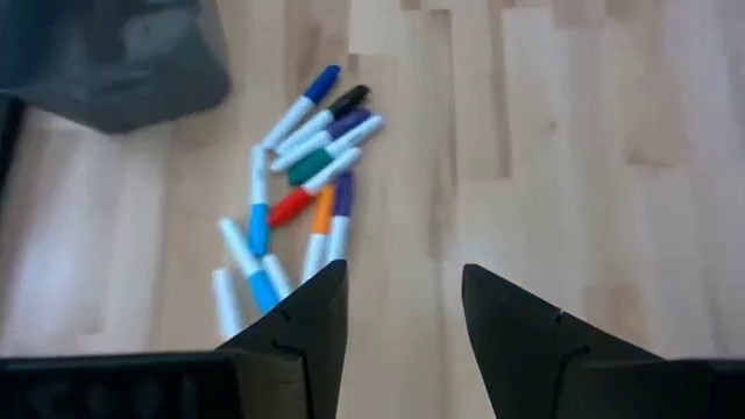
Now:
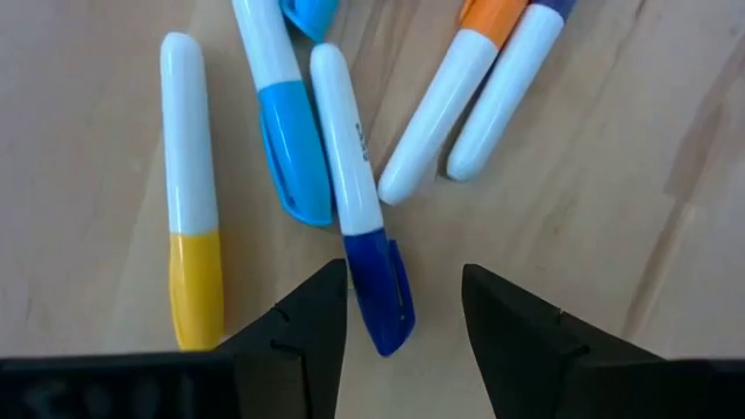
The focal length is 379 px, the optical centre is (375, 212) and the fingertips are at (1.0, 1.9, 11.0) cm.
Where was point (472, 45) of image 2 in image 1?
[317, 238]
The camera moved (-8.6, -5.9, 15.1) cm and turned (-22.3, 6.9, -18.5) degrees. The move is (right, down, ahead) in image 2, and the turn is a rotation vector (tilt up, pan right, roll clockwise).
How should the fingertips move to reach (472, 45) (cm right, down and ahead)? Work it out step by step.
In image 1: (317, 238)
Lens distortion: small
With the camera's turn undone = (317, 238) rotated by (22.3, -6.9, 18.5) degrees = (284, 57)
Shift in x = 284 - 472 = -188 px
Pixels from centre = 284 - 375 = -91 px
Depth = (focal length × move right - pixels from centre × move ahead) / shift = (379 × (-8.6) - (-91) × 15.1) / (-188) = (-3259.4 - (-1374.1)) / (-188) = -1885.3 / (-188) = 10.0 cm
Right of the camera = (x - centre x) × depth / focal length = (472 - 375) × 10.0 / 379 = 2.6 cm
Down from the camera = (y - centre y) × depth / focal length = (45 - 212) × 10.0 / 379 = -4.4 cm
Offset = (right, down, depth) - fingertips = (2.6, -4.4, 10.0) - (1.0, 1.9, 11.0) = (1.6, -6.3, -1.0) cm
Between the fingers? no
